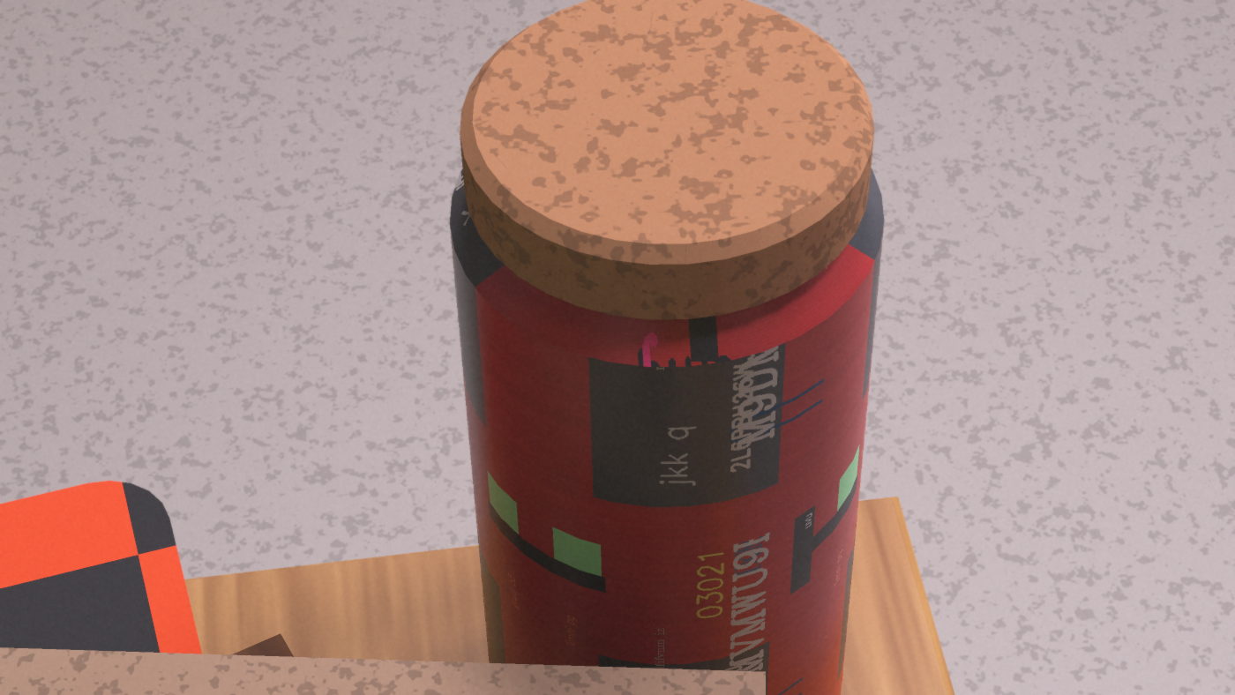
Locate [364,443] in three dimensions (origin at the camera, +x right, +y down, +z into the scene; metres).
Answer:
(-0.158, 0.060, 1.495)

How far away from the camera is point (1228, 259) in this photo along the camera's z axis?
159.7 centimetres

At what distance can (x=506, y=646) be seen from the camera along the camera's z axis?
418 mm

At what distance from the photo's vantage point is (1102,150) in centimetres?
167.4

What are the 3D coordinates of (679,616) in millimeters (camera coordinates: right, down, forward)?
(10, 44, 386)

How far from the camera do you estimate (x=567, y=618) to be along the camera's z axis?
394mm

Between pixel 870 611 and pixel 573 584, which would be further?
pixel 870 611

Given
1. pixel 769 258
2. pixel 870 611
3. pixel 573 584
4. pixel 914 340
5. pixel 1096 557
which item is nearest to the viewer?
pixel 769 258

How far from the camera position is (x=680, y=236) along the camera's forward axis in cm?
33.3

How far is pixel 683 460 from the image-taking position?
0.36 m

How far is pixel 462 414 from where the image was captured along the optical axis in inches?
59.47

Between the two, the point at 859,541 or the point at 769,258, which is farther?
the point at 859,541

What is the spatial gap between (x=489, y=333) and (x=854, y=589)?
143 mm

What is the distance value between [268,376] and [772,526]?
1187 mm

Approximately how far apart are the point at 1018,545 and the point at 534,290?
1119 mm

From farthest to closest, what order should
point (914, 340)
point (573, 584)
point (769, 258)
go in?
point (914, 340) > point (573, 584) > point (769, 258)

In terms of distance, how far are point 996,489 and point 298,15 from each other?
0.67m

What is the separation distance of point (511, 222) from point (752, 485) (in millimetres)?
59

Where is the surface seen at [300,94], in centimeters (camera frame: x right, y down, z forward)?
(-23.0, -18.3, 172.8)

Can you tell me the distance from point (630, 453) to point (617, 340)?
22 mm

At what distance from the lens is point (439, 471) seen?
1478 mm

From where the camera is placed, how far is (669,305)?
33.8 centimetres

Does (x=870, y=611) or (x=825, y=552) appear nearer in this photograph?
(x=825, y=552)
